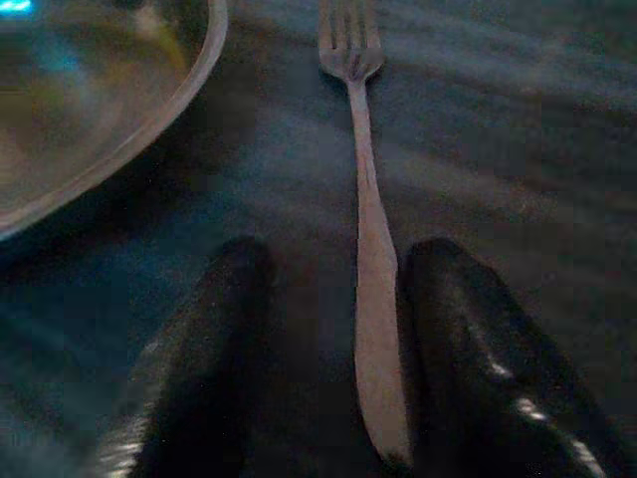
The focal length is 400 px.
Q1. What is the distance between the camera and the spot at (283, 107)?
1) 13.4 centimeters 2) 8.6 centimeters 3) 20.7 centimeters 4) 32.1 centimeters
A1. 1) 13.4 centimeters

Q2. Tell me the distance from the viewpoint to the spot at (360, 160).
1) 87.6 centimeters 2) 23.2 centimeters 3) 11.9 centimeters 4) 45.0 centimeters
A2. 3) 11.9 centimeters

Q3. Estimate how far the spot at (7, 295) lies from the spot at (361, 402) in the physical scene.
1) 8.8 centimeters 2) 1.9 centimeters 3) 5.3 centimeters 4) 3.1 centimeters
A3. 1) 8.8 centimeters

Q4. Looking at this photo, what's the depth of the spot at (16, 414)?
1) 8.7 centimeters 2) 13.8 centimeters 3) 21.8 centimeters
A4. 1) 8.7 centimeters

Q5. Given the spot at (7, 295) and the spot at (376, 137), return the one farther from the camera.
1) the spot at (376, 137) 2) the spot at (7, 295)
A5. 1) the spot at (376, 137)

Q6. Which one is more distant from the lens: the spot at (629, 238) or the spot at (361, 402)?
1) the spot at (361, 402) 2) the spot at (629, 238)
A6. 2) the spot at (629, 238)

